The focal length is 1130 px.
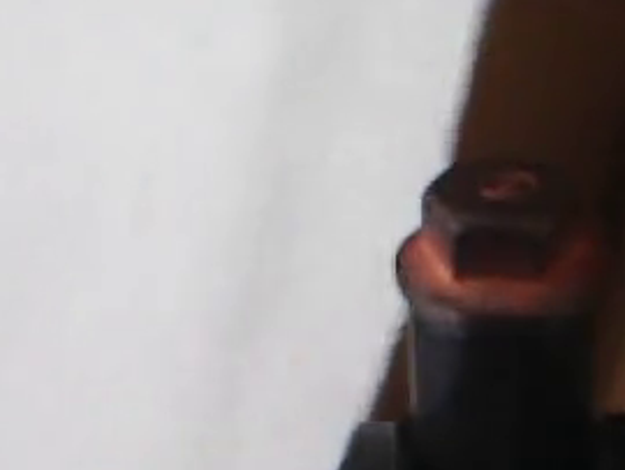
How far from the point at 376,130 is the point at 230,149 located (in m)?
0.06

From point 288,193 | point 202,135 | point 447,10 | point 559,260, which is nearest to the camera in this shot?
point 559,260

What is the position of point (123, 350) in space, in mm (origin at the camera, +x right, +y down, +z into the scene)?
(-53, 32, 341)

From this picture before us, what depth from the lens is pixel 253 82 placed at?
31.4 centimetres

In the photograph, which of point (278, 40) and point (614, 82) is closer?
point (614, 82)

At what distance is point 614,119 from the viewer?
19.9cm

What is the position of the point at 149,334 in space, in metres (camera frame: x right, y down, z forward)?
(-0.044, 0.027, 0.331)

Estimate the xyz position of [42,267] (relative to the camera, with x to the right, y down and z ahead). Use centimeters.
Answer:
(-8.6, 1.0, 39.1)

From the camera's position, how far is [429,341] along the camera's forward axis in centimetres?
9.9

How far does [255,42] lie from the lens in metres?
0.32

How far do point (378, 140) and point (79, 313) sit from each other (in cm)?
13.8

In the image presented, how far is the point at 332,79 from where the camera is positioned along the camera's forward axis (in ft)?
0.94

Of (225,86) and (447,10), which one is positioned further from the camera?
(225,86)

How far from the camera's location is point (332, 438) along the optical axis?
267 millimetres

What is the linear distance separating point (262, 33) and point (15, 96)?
5.85 inches

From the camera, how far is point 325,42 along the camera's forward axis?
29.1 cm

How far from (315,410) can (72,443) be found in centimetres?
11.3

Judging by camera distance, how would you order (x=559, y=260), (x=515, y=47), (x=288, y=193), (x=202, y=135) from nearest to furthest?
(x=559, y=260) → (x=515, y=47) → (x=288, y=193) → (x=202, y=135)

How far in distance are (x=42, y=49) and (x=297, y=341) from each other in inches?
7.71

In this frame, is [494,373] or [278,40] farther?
[278,40]

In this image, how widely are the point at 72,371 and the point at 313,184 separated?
0.389 ft

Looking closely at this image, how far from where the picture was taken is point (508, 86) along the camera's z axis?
18.6cm

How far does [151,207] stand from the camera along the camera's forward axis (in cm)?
34.5
